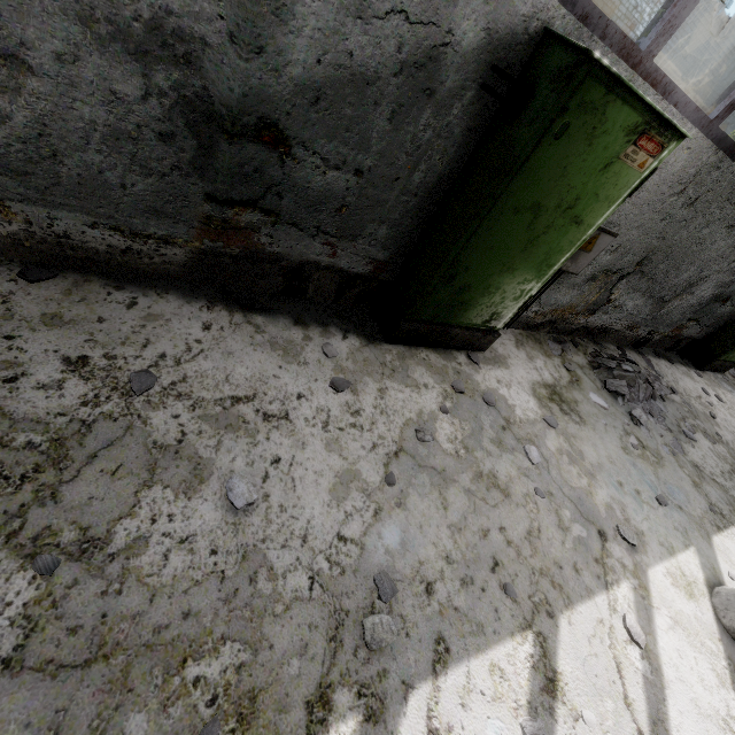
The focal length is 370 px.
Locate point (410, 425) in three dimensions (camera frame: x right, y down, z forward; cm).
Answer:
(37, 49, 313)

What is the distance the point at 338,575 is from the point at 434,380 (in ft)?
6.71

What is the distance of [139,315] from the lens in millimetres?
2662

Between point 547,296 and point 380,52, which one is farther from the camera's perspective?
point 547,296

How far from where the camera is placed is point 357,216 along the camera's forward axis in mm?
3018

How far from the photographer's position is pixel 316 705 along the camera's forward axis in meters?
1.74

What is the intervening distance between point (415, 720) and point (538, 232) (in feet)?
11.1

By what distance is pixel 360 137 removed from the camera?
2.53 meters

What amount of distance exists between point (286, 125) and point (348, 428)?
2.11m

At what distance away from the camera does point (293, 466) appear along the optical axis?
244 cm

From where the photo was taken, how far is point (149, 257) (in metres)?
2.79

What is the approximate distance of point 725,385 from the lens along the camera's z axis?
780 centimetres

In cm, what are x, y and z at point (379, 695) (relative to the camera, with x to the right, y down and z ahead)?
(6, 167, 187)

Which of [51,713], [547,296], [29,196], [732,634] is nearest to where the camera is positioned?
[51,713]

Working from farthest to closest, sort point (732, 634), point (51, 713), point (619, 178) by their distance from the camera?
point (732, 634)
point (619, 178)
point (51, 713)

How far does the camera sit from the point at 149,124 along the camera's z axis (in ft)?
7.02

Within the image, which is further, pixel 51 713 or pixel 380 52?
pixel 380 52

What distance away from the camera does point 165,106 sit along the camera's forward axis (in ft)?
6.88

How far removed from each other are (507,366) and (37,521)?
4.27 metres

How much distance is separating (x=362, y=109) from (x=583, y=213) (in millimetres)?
2000

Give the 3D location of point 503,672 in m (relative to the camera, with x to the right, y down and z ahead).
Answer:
(0.81, 1.82, 2.20)

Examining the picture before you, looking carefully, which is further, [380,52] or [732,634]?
[732,634]

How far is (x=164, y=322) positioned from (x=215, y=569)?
175cm
